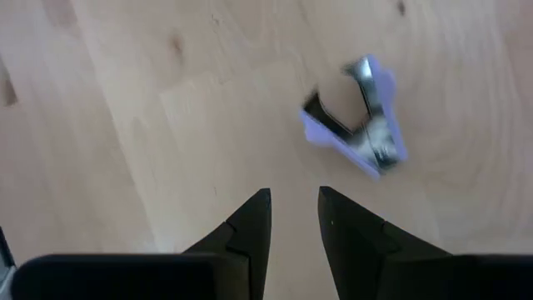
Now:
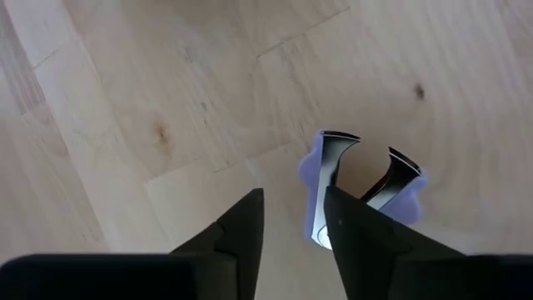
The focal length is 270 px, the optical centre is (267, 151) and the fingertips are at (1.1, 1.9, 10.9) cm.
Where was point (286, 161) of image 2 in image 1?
[285, 75]
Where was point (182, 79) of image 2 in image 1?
out of view
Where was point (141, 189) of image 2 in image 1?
[156, 99]
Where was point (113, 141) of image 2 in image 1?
[134, 54]
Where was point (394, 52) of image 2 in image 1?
out of view
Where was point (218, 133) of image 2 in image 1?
[227, 47]
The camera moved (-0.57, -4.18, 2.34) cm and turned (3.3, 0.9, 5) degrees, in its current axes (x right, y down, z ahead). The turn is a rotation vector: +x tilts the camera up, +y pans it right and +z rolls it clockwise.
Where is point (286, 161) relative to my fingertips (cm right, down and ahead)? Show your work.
In image 1: (285, 75)
Lens distortion: small
Corrected for the turn = (285, 75) rotated by (-3.3, -0.9, -5) degrees = (275, 90)
Parallax in y = 90 - 161 = -71 px
Pixels from centre = 90 - 151 = -61 px
Depth = (focal length × move down - pixels from centre × move ahead) / parallax = (270 × (-4.18) - (-61) × 2.34) / (-71) = (-1128.6 - (-142.74)) / (-71) = -985.86 / (-71) = 13.9 cm
Right of the camera = (x - centre x) × depth / focal length = (286 - 267) × 13.9 / 270 = 1.0 cm
Down from the camera = (y - centre y) × depth / focal length = (161 - 151) × 13.9 / 270 = 0.5 cm
From the fingertips = (right, down, depth) - fingertips = (1.0, 0.5, 13.9) - (1.1, 1.9, 10.9) = (-0.1, -1.4, 3.0) cm
Between the fingers? no
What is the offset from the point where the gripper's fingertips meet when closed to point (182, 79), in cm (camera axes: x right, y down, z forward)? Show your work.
In image 1: out of view, so can't triangulate
Estimated depth ≈ 14.5 cm
Right of the camera = (x - centre x) × depth / focal length = (182 - 267) × 14.5 / 270 = -4.6 cm
Down from the camera = (y - centre y) × depth / focal length = (79 - 151) × 14.5 / 270 = -3.9 cm
From the fingertips = (right, down, depth) - fingertips = (-4.6, -3.9, 14.5) - (1.1, 1.9, 10.9) = (-5.7, -5.8, 3.6) cm
Between the fingers? no
